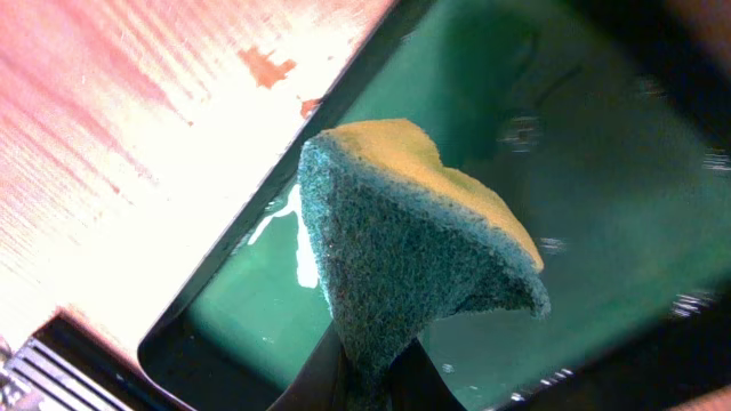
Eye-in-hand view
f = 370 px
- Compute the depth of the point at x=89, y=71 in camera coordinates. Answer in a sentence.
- The estimated depth of the point at x=89, y=71 from the camera is 6.8 inches.
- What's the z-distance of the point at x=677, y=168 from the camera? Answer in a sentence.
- The picture puts the point at x=677, y=168 at a depth of 5.7 inches.
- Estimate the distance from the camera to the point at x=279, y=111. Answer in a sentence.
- Seen from the camera, the point at x=279, y=111 lies at a depth of 6.5 inches.
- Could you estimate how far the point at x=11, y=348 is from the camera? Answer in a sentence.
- From the lens, the point at x=11, y=348 is about 11.3 inches away.
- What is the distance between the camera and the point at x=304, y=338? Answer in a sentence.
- Looking through the camera, the point at x=304, y=338 is about 8.7 inches away.
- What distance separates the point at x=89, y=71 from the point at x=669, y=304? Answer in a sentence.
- The estimated distance from the point at x=669, y=304 to the point at x=89, y=71 is 11.5 inches.
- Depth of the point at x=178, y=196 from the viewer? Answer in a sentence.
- Along the camera's viewing axis, the point at x=178, y=196 is 7.7 inches out.
